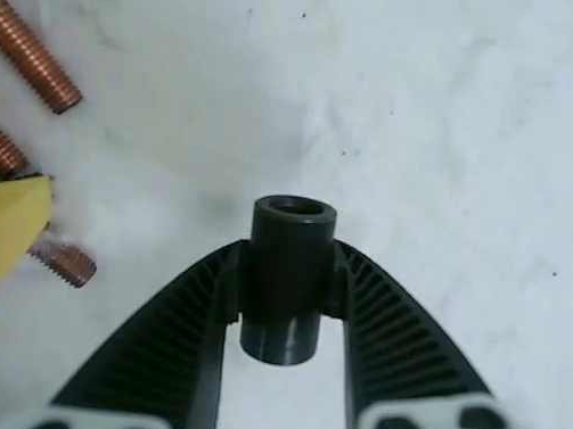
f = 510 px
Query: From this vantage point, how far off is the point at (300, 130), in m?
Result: 0.146 meters
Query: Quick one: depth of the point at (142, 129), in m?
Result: 0.146 meters
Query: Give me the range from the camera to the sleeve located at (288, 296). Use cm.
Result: 12.2 centimeters
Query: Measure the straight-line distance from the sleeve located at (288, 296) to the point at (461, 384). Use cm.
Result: 4.7 centimeters
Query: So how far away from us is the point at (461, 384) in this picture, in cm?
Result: 8.5 centimeters
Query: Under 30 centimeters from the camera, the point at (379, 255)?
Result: Yep
